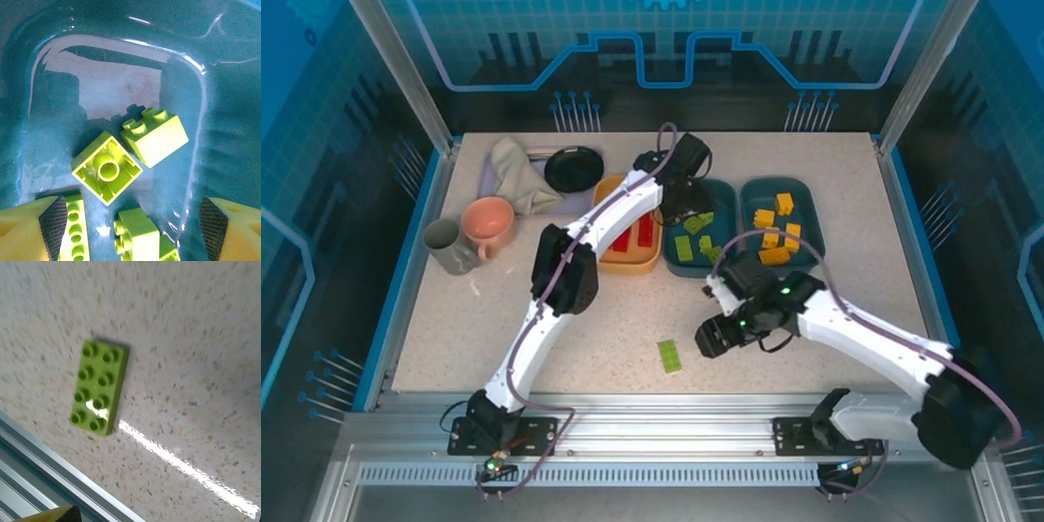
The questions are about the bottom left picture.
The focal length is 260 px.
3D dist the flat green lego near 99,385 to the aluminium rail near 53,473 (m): 0.102
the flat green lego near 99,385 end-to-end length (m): 0.066
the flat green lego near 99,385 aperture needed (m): 0.033
